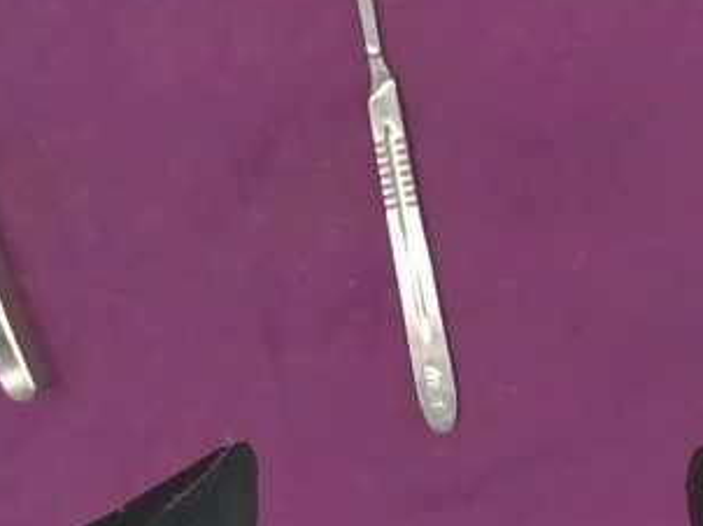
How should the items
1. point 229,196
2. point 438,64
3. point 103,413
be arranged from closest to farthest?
point 438,64 < point 229,196 < point 103,413

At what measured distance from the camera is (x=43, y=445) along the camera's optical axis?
12.28 inches

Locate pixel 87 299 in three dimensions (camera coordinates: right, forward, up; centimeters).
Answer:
(-8.0, 29.4, -1.2)

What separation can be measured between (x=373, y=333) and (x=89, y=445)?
0.104 metres

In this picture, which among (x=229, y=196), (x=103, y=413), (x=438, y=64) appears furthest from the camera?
(x=103, y=413)

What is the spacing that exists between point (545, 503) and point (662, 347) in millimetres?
64

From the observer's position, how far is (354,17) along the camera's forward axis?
256 millimetres

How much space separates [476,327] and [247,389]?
0.247 ft

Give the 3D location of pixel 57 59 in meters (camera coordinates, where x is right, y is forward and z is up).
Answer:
(-0.081, 0.275, 0.056)

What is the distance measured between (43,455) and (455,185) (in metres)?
0.164

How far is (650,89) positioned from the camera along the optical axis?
0.809 feet

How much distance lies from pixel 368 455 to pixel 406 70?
0.119m

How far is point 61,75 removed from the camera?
10.88 inches

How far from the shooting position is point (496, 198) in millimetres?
262

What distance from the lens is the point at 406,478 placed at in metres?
0.292

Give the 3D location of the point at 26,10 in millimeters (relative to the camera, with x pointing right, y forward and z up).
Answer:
(-88, 273, 68)

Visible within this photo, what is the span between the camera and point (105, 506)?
314mm

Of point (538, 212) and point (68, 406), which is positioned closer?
point (538, 212)

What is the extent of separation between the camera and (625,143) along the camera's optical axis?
0.251m

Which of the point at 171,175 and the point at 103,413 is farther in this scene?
the point at 103,413

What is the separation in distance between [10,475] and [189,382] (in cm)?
7.5

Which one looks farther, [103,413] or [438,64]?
[103,413]

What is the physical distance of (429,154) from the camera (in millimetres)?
262
